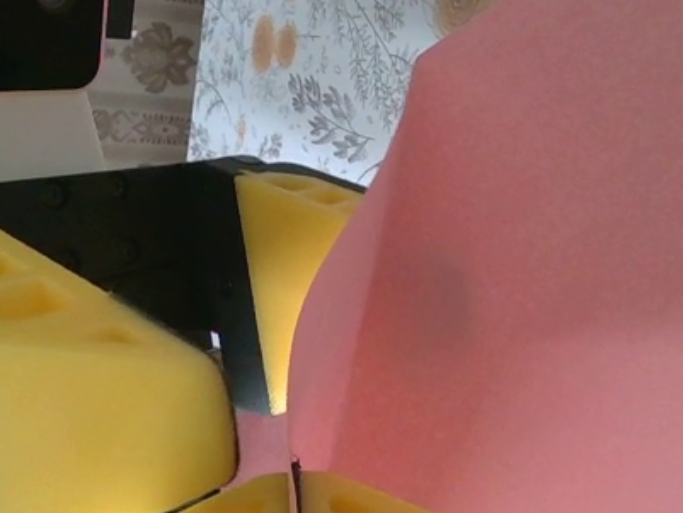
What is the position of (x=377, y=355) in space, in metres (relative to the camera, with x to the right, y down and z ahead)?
(0.006, 0.018, 0.121)

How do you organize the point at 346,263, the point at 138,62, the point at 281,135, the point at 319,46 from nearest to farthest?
the point at 346,263 → the point at 319,46 → the point at 281,135 → the point at 138,62

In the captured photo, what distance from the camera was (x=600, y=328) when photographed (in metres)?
0.12

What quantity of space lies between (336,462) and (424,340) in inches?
1.06

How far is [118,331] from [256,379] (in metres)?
0.08

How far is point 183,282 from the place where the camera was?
0.548 ft

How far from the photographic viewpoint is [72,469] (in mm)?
72

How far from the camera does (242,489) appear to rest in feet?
0.27

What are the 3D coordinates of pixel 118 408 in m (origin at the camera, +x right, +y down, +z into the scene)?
(-0.025, 0.017, 0.072)

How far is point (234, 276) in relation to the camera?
0.515ft

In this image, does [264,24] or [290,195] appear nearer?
[290,195]

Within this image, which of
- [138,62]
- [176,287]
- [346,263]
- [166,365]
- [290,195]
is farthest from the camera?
[138,62]

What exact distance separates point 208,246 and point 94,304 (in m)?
0.08

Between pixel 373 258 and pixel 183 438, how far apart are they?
5.6cm

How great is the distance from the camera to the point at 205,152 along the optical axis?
581 mm

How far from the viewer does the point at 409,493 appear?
12.2 centimetres

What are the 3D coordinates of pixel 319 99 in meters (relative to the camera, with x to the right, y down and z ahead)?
(-0.014, -0.094, 0.399)

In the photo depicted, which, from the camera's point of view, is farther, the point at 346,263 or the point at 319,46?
the point at 319,46

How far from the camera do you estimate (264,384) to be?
6.16 inches

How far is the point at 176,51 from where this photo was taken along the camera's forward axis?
64.5 cm

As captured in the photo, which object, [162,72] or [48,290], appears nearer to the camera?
[48,290]

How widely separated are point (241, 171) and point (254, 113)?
34.0 centimetres
